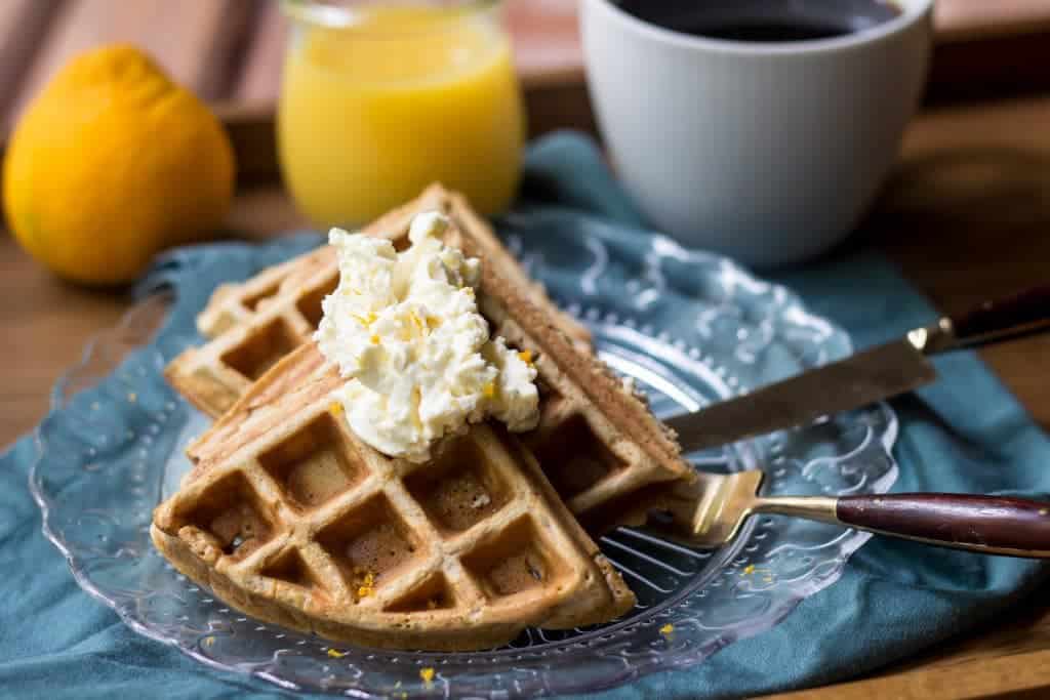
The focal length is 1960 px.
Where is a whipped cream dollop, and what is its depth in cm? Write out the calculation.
Position in the image: (419, 344)
Opposite edges: (339, 229), (466, 426)
Apparent span = sqrt((466 - 339)^2 + (426 - 229)^2) = 234 px
True span: about 5.4 cm
Depth = focal length * true span / apparent span = 1960 * 5.4 / 234 = 45.2 cm
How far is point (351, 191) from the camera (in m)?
0.628
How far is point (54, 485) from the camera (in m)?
0.496
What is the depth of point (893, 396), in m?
0.526
